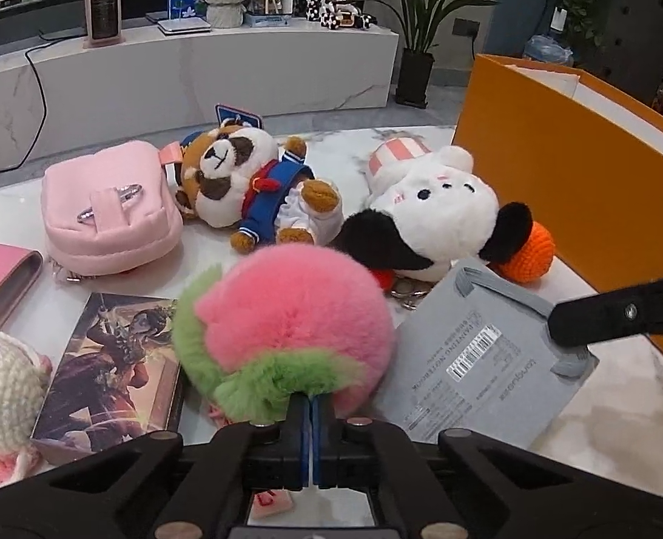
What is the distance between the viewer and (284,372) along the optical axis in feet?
0.483

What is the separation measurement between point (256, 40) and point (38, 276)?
1250 millimetres

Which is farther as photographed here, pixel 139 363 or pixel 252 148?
pixel 252 148

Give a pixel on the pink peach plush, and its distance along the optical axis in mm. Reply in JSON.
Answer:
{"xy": [293, 317], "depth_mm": 159}

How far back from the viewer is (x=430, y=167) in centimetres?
26.1

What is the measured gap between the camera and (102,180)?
0.252 m

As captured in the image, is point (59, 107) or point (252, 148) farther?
point (59, 107)

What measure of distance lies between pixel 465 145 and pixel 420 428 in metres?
0.280

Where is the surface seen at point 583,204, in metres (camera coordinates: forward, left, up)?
(0.301, -0.189, 0.051)

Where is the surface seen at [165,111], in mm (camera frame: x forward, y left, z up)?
(1275, 506, 492)

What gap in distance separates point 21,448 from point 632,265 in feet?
1.248

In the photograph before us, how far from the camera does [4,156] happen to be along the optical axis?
1059mm

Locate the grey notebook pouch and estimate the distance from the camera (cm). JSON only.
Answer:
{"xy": [481, 363], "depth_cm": 18.4}

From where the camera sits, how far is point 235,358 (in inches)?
6.18

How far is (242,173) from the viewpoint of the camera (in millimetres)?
273

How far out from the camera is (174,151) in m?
0.292

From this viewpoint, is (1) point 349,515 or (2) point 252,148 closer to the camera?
(1) point 349,515

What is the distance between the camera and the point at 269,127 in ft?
4.609

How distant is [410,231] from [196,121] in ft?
4.201
